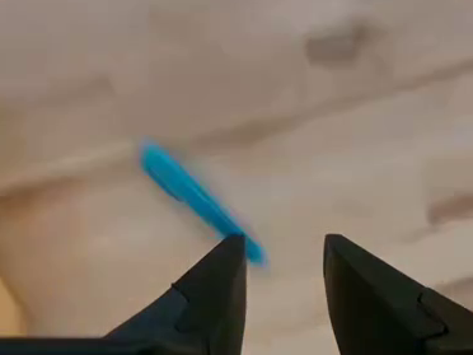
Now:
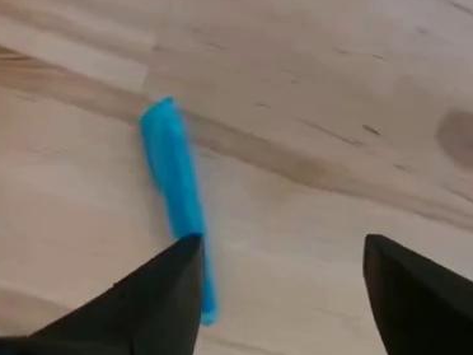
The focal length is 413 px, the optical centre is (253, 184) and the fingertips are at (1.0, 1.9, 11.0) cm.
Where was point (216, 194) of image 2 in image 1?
[219, 180]
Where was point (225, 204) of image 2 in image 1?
[225, 183]
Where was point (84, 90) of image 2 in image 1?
[103, 175]
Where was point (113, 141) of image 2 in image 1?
[139, 193]
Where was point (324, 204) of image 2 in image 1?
[280, 144]
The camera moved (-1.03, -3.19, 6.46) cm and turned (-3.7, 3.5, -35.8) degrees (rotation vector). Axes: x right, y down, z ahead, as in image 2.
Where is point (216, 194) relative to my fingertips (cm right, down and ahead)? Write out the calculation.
Match in image 1: (219, 180)
Lens distortion: small
With the camera's turn undone = (219, 180) rotated by (3.7, -3.5, 35.8) degrees = (212, 128)
Parallax in y = 128 - 194 = -66 px
Pixels from centre = 128 - 184 = -56 px
Depth = (focal length * move down - pixels from centre * move ahead) / parallax = (413 * (-3.19) - (-56) * 6.46) / (-66) = (-1317.47 - (-361.76)) / (-66) = -955.71 / (-66) = 14.5 cm
Right of the camera = (x - centre x) * depth / focal length = (216 - 253) * 14.5 / 413 = -1.3 cm
Down from the camera = (y - centre y) * depth / focal length = (194 - 184) * 14.5 / 413 = 0.4 cm
From the fingertips = (right, down, depth) - fingertips = (-1.3, 0.4, 14.5) - (1.0, 1.9, 11.0) = (-2.3, -1.5, 3.5) cm
Would the fingertips close on that exact spot? no
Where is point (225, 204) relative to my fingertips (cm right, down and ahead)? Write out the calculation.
Match in image 1: (225, 183)
Lens distortion: small
With the camera's turn undone = (225, 183) rotated by (3.7, -3.5, 35.8) degrees = (215, 134)
Parallax in y = 134 - 204 = -70 px
Pixels from centre = 134 - 184 = -50 px
Depth = (focal length * move down - pixels from centre * move ahead) / parallax = (413 * (-3.19) - (-50) * 6.46) / (-70) = (-1317.47 - (-323)) / (-70) = -994.47 / (-70) = 14.2 cm
Right of the camera = (x - centre x) * depth / focal length = (225 - 253) * 14.2 / 413 = -1.0 cm
Down from the camera = (y - centre y) * depth / focal length = (204 - 184) * 14.2 / 413 = 0.7 cm
From the fingertips = (right, down, depth) - fingertips = (-1.0, 0.7, 14.2) - (1.0, 1.9, 11.0) = (-2.0, -1.2, 3.2) cm
Would the fingertips close on that exact spot? no
